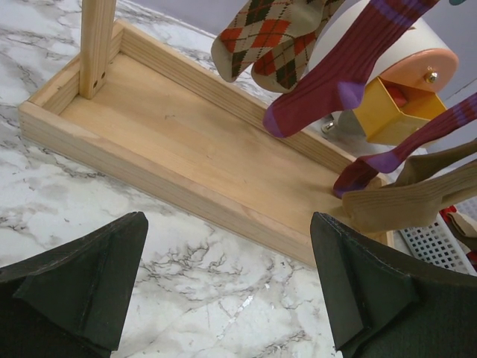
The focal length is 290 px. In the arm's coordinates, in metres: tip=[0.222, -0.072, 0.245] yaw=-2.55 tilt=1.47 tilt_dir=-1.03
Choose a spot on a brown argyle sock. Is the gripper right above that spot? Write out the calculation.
Brown argyle sock: pixel (264, 24)
Going straight down, the gripper lands at: (140, 304)
Error right in the image ~ 0.063 m
Error up in the image ~ 0.313 m
Image right, in the arm's axes = (cos(yaw), sin(yaw)) = (cos(-2.55), sin(-2.55)) = (-0.830, -0.558)
Image up, in the arm's axes = (-sin(yaw), cos(yaw)) = (0.558, -0.830)
Move = error right * image right + error up * image up = 0.063 * (-0.830, -0.558) + 0.313 * (0.558, -0.830) = (0.122, -0.295) m
Target = tip + move = (0.222, -0.072) + (0.122, -0.295) = (0.344, -0.367) m
Length of the move = sqrt(0.122**2 + (-0.295)**2) = 0.319 m
Lined up (within 0.02 m)? 0.319 >= 0.02, so no
